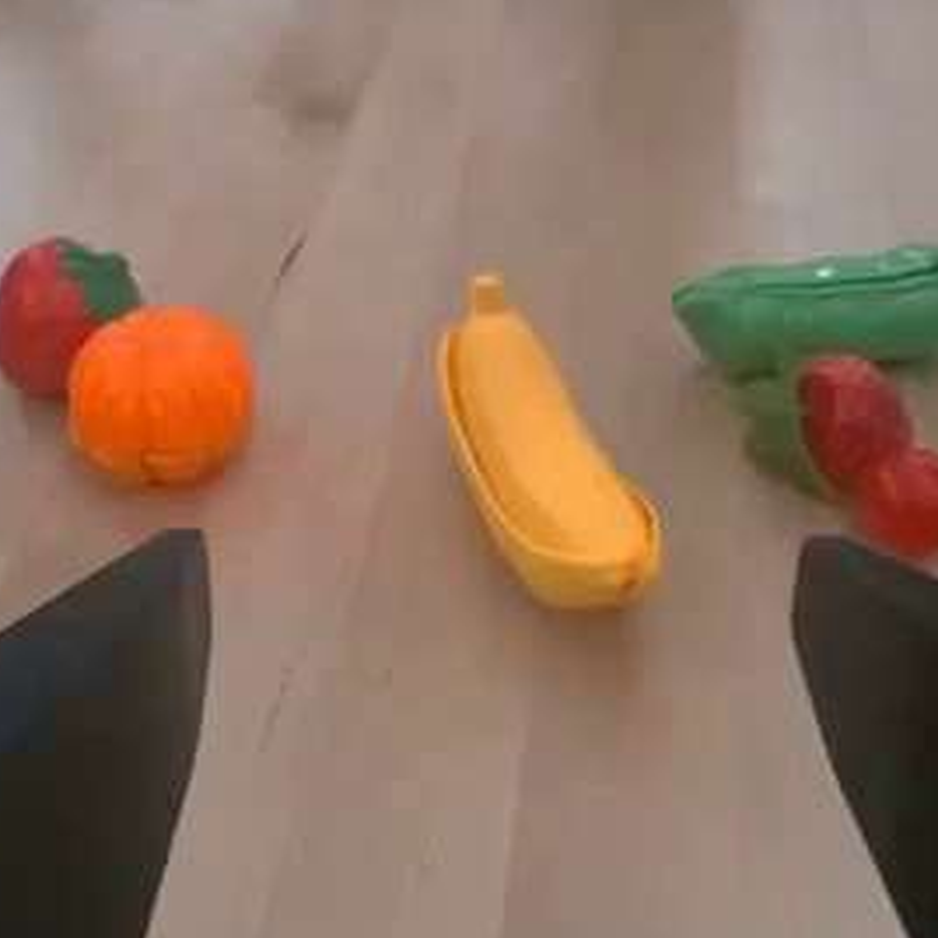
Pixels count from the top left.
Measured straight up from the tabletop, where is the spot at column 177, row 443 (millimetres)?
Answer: Measured up from the tabletop, the spot at column 177, row 443 is at 22 mm.
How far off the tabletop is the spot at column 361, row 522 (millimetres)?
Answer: Measured up from the tabletop, the spot at column 361, row 522 is at 0 mm.
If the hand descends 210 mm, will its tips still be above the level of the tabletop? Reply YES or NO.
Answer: NO
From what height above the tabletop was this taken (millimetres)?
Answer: The lens's height over the tabletop is 237 mm.
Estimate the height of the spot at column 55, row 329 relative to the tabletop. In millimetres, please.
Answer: The spot at column 55, row 329 is 31 mm above the tabletop.
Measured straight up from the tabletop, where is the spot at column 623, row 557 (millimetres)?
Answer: Relative to the tabletop, the height of the spot at column 623, row 557 is 34 mm.
